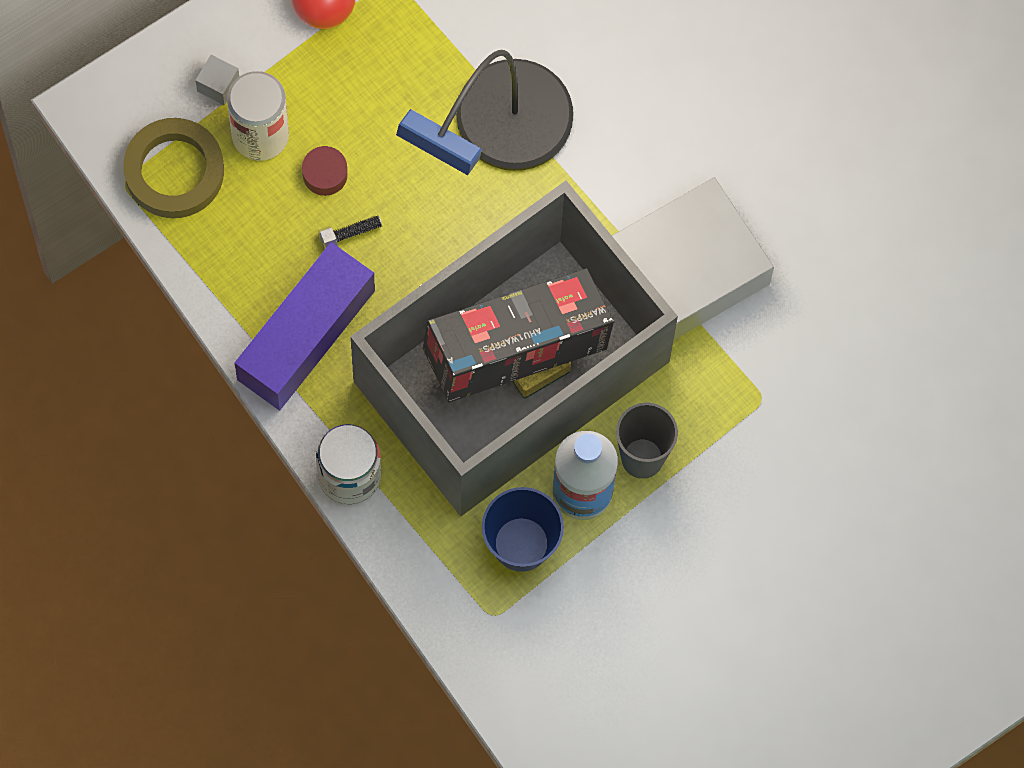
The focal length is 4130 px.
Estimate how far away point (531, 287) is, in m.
4.578
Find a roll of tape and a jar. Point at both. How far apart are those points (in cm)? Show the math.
Roll of tape: at (166, 134), depth ~ 475.0 cm
Jar: at (348, 464), depth ~ 456.2 cm
Gap across the image ~ 43.4 cm
Depth gap = 475.0 - 456.2 = 18.8 cm
Distance = sqrt(gap across the image**2 + depth gap**2) = sqrt(43.4**2 + 18.8**2) = 47.3 cm
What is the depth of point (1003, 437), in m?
4.686
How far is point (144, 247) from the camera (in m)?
4.735
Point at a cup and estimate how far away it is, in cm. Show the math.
Location: (645, 438)
Edges: (641, 403), (655, 474)
Apparent size = sqrt((655 - 641)**2 + (474 - 403)**2) = 72 px
True size ~ 8.4 cm
Depth = focal length * true size / apparent size = 4130 * 8.4 / 72 = 481.8 cm
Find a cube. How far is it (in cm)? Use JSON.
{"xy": [216, 79], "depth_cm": 475.6}
